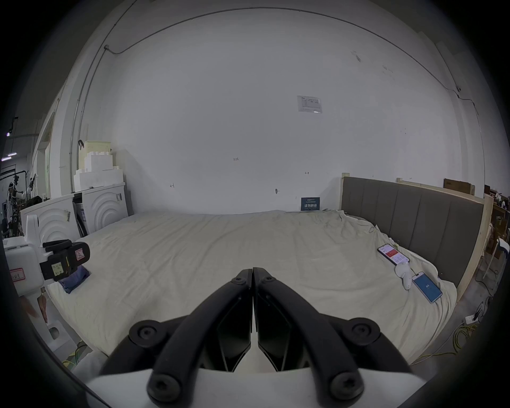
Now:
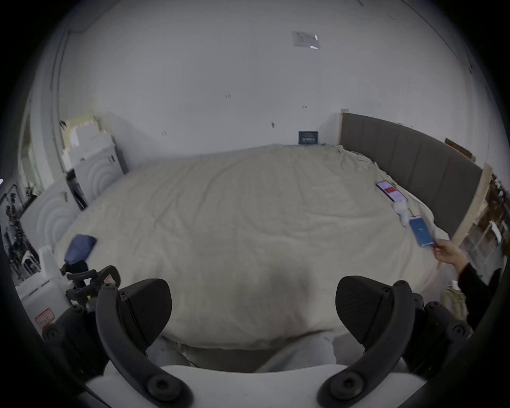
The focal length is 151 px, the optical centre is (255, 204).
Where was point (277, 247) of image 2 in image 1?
hidden
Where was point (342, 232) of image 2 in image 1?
[339, 307]
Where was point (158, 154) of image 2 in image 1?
[164, 205]
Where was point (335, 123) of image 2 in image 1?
[336, 187]
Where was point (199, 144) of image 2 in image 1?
[204, 203]
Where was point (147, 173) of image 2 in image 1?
[150, 222]
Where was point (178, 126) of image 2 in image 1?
[186, 182]
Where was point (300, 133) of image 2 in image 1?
[303, 199]
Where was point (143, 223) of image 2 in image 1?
[137, 274]
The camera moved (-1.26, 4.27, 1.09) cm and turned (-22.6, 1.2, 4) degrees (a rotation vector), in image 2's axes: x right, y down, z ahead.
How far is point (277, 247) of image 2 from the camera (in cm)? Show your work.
Match in image 1: hidden, so can't triangulate
Estimated depth ≈ 37.5 cm
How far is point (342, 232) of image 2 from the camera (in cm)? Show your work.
Match in image 1: (339, 307)
Lens distortion: too large to triangulate
Estimated depth ≈ 38.7 cm
